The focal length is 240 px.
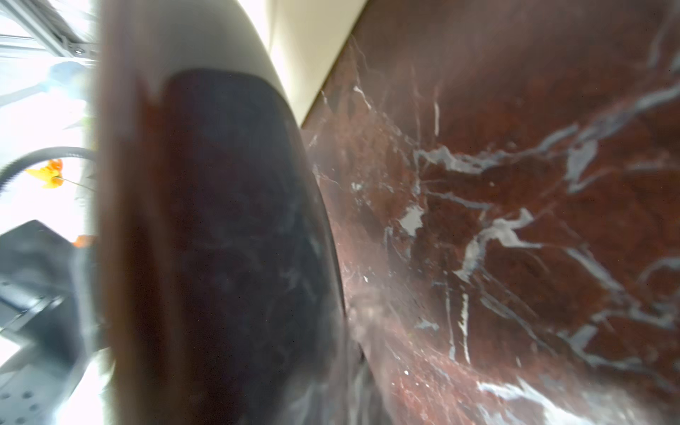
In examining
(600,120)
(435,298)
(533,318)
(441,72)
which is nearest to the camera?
(600,120)

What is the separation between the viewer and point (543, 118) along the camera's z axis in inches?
2.97

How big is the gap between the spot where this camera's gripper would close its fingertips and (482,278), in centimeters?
6.8

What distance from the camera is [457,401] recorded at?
0.404 ft

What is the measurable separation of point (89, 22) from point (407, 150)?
685 mm

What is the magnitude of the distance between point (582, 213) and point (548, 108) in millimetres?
31

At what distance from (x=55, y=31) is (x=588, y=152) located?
78.5cm

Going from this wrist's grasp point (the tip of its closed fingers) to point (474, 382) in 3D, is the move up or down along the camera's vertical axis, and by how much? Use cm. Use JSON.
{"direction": "down", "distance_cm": 2.3}

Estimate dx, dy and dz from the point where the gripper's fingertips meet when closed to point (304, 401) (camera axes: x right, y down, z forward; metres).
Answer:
(-0.009, 0.001, -0.025)

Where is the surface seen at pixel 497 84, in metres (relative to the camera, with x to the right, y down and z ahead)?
(0.060, -0.044, 0.086)

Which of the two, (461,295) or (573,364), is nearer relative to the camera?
(573,364)

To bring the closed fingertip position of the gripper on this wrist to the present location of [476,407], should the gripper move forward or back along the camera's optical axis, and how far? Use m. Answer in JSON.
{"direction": "forward", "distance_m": 0.017}

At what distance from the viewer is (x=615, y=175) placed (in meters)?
0.06

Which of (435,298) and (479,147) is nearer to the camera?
(479,147)

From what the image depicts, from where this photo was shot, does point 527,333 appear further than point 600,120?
Yes

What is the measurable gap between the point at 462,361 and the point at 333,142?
0.592ft

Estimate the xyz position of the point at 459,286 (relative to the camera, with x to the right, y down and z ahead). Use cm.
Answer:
(6.0, 3.2, 11.3)

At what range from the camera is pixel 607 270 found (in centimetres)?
6.6

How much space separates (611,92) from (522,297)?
2.49 inches

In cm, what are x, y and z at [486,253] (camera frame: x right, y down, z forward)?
(6.4, 1.5, 9.9)

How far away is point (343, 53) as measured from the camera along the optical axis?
18.7 cm

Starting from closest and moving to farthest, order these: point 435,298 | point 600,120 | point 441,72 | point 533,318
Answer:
point 600,120 → point 533,318 → point 441,72 → point 435,298

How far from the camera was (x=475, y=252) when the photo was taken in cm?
10.3

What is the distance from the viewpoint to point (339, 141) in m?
0.21

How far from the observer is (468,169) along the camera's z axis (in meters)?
0.10

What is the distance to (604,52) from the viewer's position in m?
0.06
